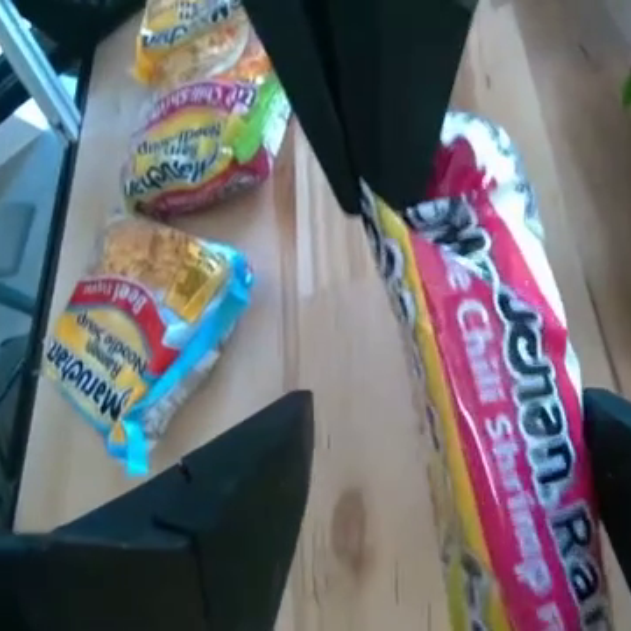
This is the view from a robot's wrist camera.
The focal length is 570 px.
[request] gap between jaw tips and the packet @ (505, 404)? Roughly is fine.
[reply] approx 2 centimeters
